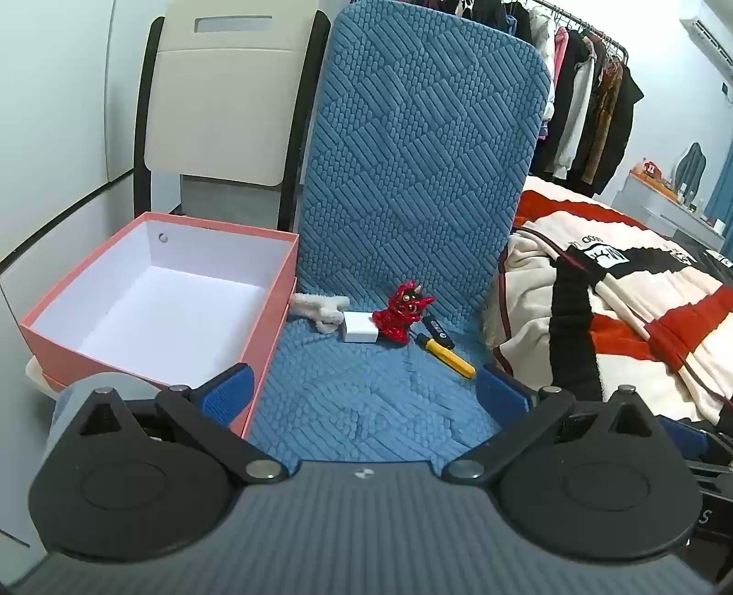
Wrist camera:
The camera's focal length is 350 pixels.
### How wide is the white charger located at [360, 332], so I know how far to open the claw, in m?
0.056 m

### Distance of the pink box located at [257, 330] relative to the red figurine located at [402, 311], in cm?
24.1 cm

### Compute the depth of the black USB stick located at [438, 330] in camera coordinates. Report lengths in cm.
60.3 cm

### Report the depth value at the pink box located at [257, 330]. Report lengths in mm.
362 mm

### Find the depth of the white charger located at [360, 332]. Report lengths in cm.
53.7 cm

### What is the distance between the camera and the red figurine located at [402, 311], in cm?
53.0 cm

